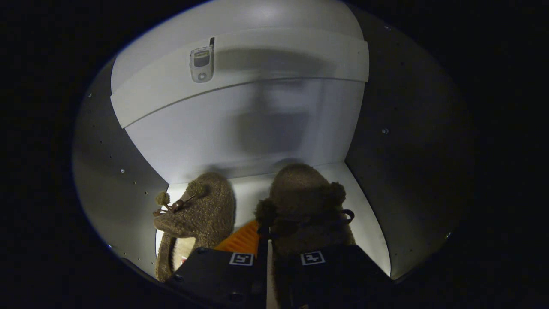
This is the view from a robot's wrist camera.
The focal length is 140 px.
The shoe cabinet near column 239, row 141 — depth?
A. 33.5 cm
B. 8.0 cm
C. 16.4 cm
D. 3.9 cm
C
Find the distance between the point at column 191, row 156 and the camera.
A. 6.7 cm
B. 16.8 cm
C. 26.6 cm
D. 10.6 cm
B
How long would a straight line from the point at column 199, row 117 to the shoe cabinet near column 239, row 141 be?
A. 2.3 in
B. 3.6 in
A
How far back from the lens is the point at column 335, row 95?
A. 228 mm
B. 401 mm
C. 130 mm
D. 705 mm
C
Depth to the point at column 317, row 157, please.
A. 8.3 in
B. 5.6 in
A
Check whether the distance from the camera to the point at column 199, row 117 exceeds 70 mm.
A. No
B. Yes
B
